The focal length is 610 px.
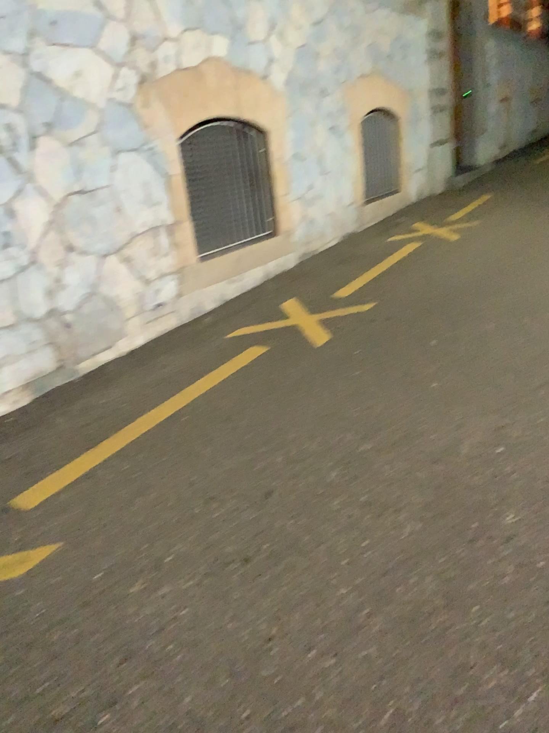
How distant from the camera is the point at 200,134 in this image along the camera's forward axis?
477 cm

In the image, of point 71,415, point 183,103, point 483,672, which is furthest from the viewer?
point 183,103

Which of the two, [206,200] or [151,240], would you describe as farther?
[206,200]

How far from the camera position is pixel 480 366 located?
11.1 feet

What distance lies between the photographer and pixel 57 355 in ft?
12.8

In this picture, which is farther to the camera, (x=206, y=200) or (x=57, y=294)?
(x=206, y=200)

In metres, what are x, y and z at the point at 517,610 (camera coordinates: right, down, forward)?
(0.72, 0.74, 1.78)

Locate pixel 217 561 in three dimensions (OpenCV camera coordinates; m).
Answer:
(-0.20, 0.72, 2.15)

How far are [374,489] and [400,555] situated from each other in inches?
15.2

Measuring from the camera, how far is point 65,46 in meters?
3.74

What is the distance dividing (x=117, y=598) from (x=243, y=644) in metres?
0.50

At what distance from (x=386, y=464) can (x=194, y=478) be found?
84cm

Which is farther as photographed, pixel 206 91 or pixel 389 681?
pixel 206 91

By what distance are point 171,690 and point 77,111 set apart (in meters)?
3.47

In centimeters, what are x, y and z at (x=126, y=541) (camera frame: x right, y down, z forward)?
(-57, 70, 233)

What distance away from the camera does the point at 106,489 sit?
2.69 meters

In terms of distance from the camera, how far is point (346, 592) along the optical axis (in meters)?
1.97

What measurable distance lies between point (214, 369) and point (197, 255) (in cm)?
134

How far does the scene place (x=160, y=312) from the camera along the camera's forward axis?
460 cm

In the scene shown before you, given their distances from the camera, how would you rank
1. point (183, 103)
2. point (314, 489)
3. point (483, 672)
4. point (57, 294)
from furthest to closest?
point (183, 103), point (57, 294), point (314, 489), point (483, 672)

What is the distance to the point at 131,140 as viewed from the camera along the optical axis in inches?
169

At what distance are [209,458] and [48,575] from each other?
2.88ft

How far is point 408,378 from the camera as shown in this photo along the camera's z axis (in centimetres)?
342
